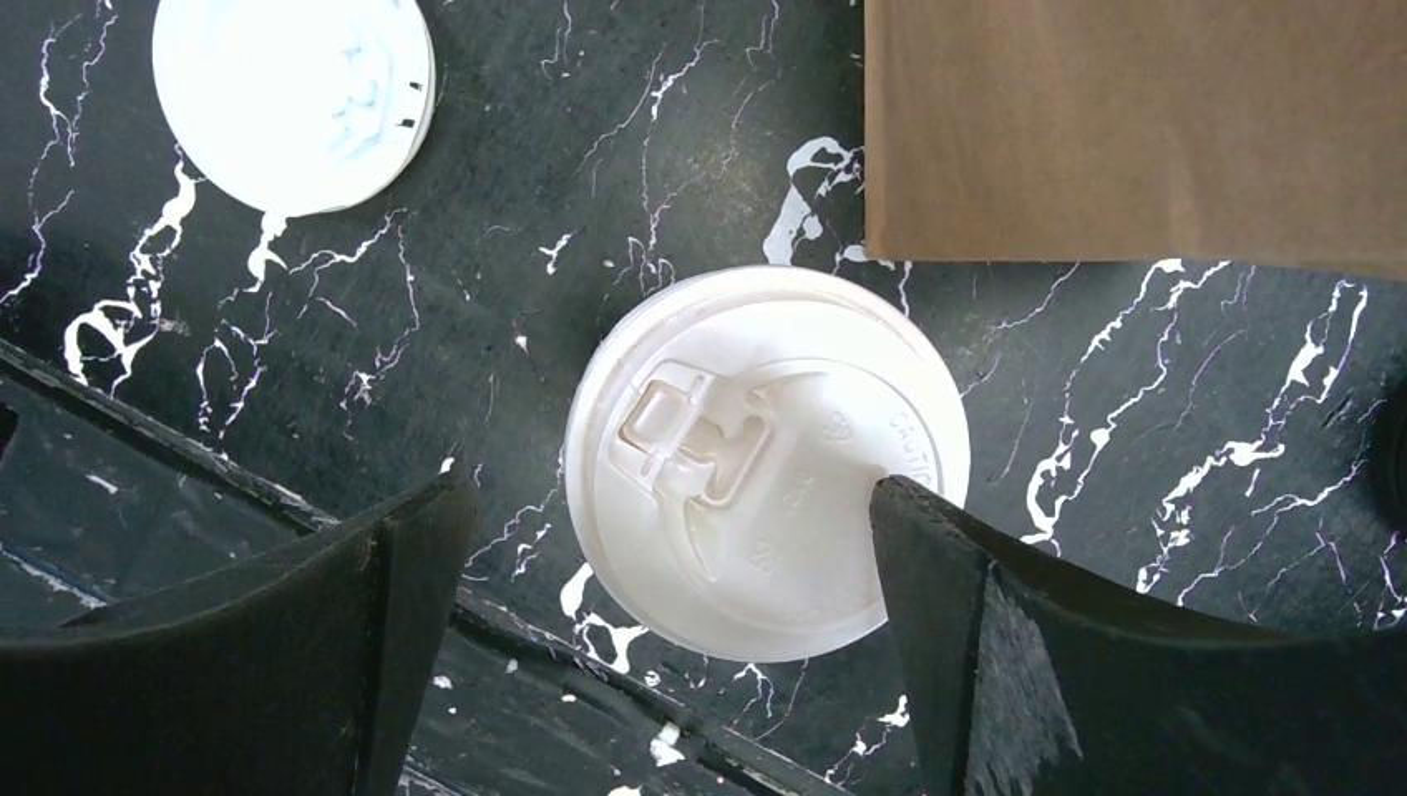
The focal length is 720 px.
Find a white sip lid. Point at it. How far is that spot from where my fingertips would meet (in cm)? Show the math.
Where the fingertips would meet: at (666, 490), depth ≈ 14.9 cm
White sip lid: at (769, 397), depth ≈ 14.3 cm
Forward = object depth − fingertip depth = 14.3 − 14.9 = -0.6 cm
Right of the fingertips ≈ 2.1 cm
Down from the fingertips ≈ -1.9 cm
Distance = √(forward² + right² + down²) = √((-0.6)² + 2.1² + (-1.9)²) = 2.9 cm
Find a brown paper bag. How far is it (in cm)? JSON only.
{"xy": [1097, 128], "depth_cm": 12.0}
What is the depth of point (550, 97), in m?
0.250
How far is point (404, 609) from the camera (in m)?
0.116
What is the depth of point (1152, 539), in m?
0.279
